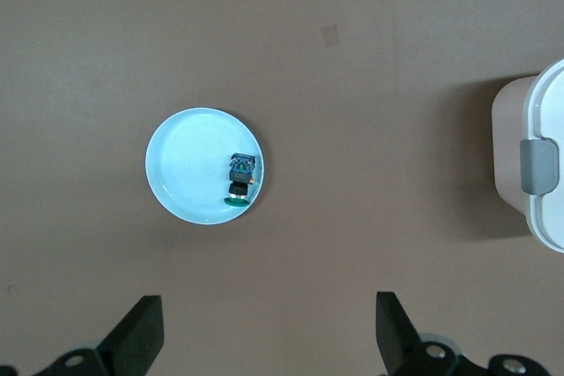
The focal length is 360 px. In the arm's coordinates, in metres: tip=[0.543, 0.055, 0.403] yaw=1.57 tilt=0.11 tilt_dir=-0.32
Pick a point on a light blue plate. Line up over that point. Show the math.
Light blue plate: pixel (193, 145)
Going straight down, the gripper lands at: (297, 151)
Error right in the picture: about -0.163 m
Error up in the picture: about 0.012 m
Picture right, in the arm's axes = (cos(yaw), sin(yaw)) = (cos(1.57), sin(1.57)) = (0.001, 1.000)
Picture up, in the arm's axes = (-sin(yaw), cos(yaw)) = (-1.000, 0.001)
Move = error right * picture right + error up * picture up = -0.163 * (0.001, 1.000) + 0.012 * (-1.000, 0.001) = (-0.012, -0.163) m
Goal = tip + move = (0.543, 0.055) + (-0.012, -0.163) = (0.531, -0.108) m
Length of the move = sqrt((-0.012)^2 + (-0.163)^2) = 0.163 m
Lined up to begin with (within 0.02 m)? 0.163 >= 0.02, so no
